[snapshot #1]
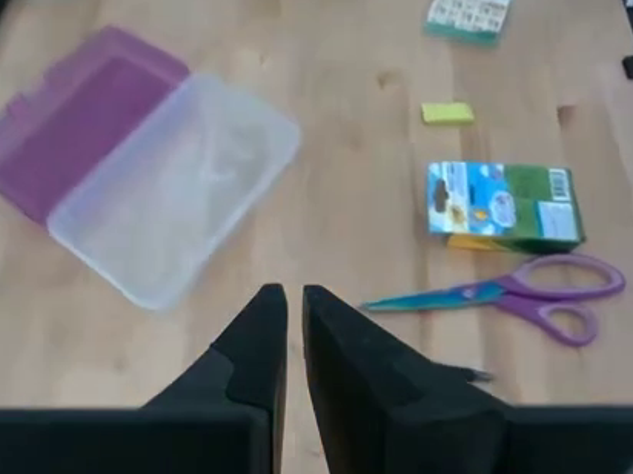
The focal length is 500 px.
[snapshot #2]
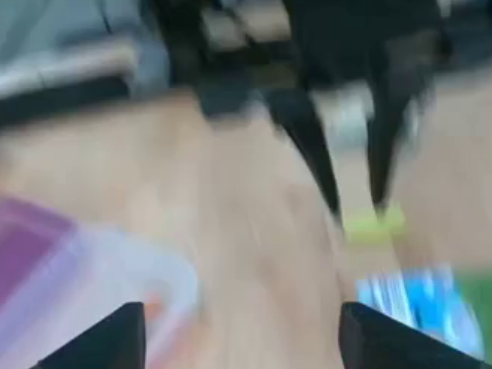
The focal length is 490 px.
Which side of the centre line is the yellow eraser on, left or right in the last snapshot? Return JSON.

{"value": "right"}

